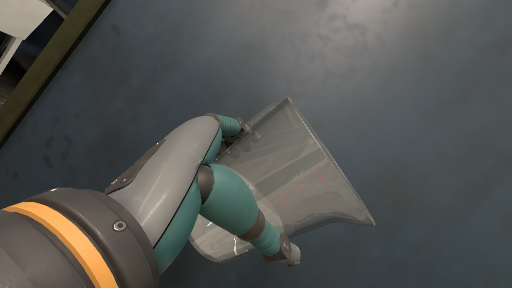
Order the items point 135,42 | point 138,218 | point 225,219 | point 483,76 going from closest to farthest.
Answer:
1. point 138,218
2. point 225,219
3. point 483,76
4. point 135,42

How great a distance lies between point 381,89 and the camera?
0.335m

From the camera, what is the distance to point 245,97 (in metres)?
0.364

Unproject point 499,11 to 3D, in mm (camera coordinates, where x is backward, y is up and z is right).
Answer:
(-314, 228, 419)

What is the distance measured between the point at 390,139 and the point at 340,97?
11.7 cm

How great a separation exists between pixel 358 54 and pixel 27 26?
2.314 meters

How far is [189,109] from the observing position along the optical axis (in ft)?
1.236

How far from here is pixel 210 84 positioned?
14.65 inches

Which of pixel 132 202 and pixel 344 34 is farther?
pixel 344 34

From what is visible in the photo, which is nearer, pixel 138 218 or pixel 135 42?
pixel 138 218

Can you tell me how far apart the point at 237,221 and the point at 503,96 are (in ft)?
1.632

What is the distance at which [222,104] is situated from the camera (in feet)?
1.210

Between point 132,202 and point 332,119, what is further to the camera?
point 332,119

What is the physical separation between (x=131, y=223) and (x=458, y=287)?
1.705 feet

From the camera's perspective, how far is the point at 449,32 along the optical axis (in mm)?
323

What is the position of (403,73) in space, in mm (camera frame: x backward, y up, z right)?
(-331, 128, 267)

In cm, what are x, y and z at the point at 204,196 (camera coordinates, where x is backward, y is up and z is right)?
(-9.4, -2.7, -2.6)

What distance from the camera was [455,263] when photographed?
0.318 meters

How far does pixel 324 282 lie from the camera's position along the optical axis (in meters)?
0.343

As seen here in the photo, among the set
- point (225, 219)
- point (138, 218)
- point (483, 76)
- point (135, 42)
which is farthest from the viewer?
point (135, 42)

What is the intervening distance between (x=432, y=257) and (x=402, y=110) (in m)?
0.265

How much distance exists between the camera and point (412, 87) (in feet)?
1.078

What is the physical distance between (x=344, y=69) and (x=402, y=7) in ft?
0.486
